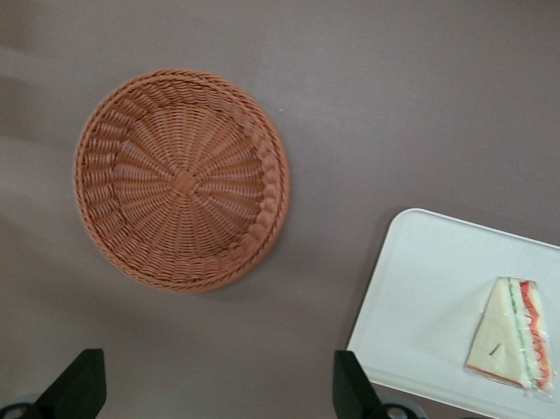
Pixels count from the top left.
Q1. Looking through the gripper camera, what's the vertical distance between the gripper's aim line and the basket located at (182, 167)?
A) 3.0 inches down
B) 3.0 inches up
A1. B

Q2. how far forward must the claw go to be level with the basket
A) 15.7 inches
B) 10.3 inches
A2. A

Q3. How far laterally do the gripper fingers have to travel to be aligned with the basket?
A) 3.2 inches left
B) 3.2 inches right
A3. A

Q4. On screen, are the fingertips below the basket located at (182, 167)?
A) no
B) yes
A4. B

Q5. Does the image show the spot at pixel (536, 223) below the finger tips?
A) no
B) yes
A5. A

